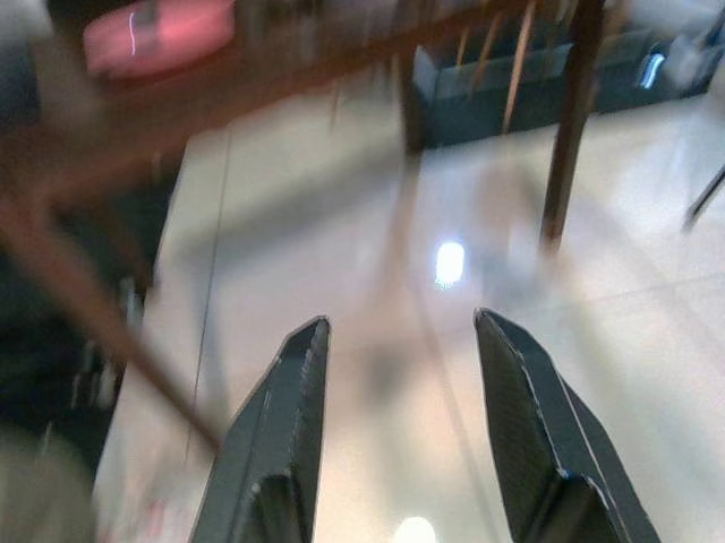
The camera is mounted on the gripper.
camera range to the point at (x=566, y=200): 109 centimeters.
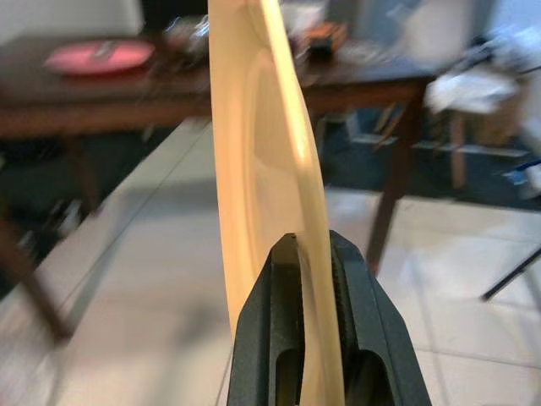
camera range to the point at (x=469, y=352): 93 centimeters.
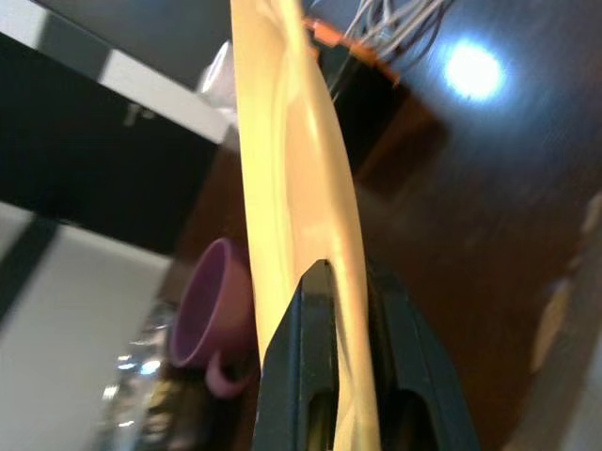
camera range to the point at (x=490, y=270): 19 centimeters.
